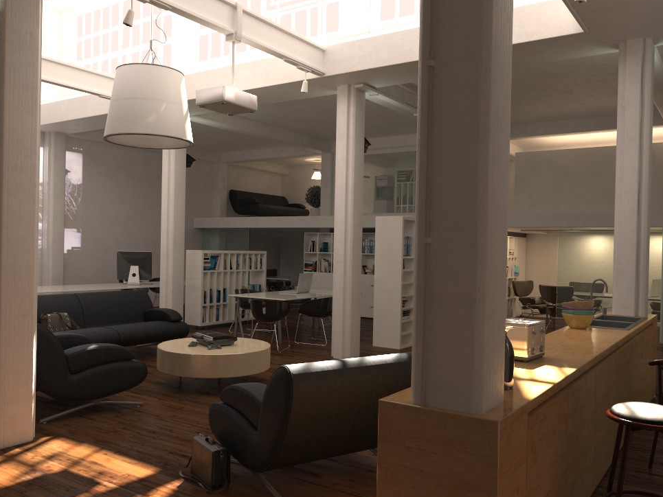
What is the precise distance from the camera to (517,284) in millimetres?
17970

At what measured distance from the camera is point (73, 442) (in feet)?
20.0

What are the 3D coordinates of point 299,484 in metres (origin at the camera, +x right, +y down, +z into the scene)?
(-0.27, 2.00, 5.14)

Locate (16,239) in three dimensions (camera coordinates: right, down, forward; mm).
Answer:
(-3077, -90, 5924)

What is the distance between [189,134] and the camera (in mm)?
9589

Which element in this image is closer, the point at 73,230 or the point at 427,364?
the point at 427,364

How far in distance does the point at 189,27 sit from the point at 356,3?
4548mm

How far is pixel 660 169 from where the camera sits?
14.5 meters

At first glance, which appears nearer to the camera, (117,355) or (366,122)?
(117,355)

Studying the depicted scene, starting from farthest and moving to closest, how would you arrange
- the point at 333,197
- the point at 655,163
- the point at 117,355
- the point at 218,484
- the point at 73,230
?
the point at 333,197
the point at 73,230
the point at 655,163
the point at 117,355
the point at 218,484

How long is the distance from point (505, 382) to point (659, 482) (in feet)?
9.24

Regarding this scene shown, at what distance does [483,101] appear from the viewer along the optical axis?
315 cm

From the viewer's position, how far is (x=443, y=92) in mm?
3257

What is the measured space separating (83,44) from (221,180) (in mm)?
6747

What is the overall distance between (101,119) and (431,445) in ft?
44.6

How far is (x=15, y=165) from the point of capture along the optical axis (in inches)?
233

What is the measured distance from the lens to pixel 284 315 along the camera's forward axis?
39.1 feet

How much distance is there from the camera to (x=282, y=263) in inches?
986

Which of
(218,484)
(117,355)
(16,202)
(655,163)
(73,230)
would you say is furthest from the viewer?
(73,230)

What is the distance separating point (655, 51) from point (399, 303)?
6212 millimetres

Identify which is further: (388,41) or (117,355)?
(388,41)

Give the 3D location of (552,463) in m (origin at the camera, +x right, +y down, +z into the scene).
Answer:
(1.41, 1.38, 3.90)

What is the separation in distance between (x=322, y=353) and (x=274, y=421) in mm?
7143
